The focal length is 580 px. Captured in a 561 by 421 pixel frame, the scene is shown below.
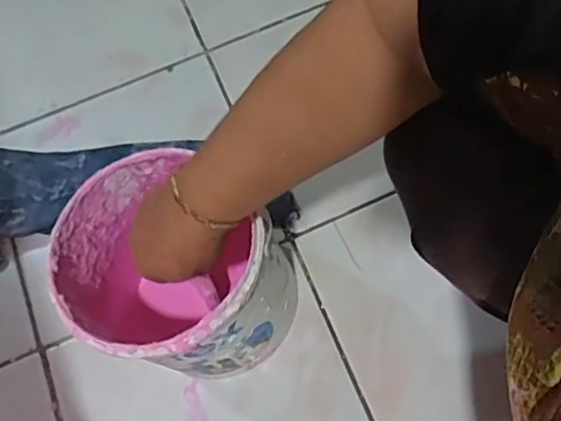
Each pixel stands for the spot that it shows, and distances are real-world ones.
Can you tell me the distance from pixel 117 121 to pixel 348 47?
50.3 cm

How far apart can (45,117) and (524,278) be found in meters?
0.685

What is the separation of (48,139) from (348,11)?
561mm

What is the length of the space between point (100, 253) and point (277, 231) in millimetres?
191

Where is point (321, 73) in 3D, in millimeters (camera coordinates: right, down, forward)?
(25, -76, 329)

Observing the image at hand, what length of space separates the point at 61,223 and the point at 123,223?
2.98 inches

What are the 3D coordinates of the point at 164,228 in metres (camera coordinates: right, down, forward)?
(-0.080, 0.014, 0.444)

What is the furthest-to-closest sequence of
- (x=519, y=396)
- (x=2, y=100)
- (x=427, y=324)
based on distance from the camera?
(x=2, y=100)
(x=427, y=324)
(x=519, y=396)

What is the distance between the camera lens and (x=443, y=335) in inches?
23.22

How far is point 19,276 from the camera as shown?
731mm

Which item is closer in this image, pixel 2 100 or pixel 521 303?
pixel 521 303

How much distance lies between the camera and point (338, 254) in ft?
2.157

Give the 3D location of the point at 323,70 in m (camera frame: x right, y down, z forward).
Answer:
(0.026, -0.078, 0.328)

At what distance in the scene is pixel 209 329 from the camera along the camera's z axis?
469mm

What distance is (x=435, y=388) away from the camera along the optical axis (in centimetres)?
58.0

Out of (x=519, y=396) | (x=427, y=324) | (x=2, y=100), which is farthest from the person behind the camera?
(x=2, y=100)

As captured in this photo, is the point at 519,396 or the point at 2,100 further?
the point at 2,100

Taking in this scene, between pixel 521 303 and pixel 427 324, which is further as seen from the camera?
pixel 427 324

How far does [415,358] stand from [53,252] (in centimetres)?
35.5

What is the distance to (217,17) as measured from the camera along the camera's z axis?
851 millimetres

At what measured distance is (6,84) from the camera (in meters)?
0.829

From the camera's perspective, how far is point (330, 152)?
1.214 feet

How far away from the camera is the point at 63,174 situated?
0.742m
